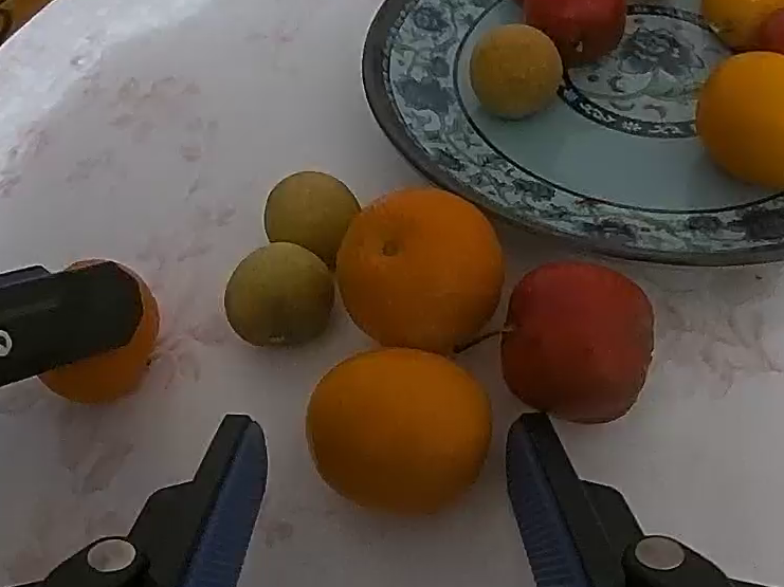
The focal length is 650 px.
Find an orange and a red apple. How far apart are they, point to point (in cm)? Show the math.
Orange: pixel (396, 423), depth ≈ 10.6 cm
Red apple: pixel (578, 323), depth ≈ 11.0 cm
Gap across the image ≈ 3.6 cm
Depth gap = 11.0 − 10.6 = 0.4 cm
Distance = √(gap across the image² + depth gap²) = √(3.6² + 0.4²) = 3.6 cm
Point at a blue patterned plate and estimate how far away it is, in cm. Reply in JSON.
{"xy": [613, 170], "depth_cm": 16.0}
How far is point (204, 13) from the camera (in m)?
0.273
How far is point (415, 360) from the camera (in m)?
0.115
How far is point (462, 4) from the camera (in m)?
0.213
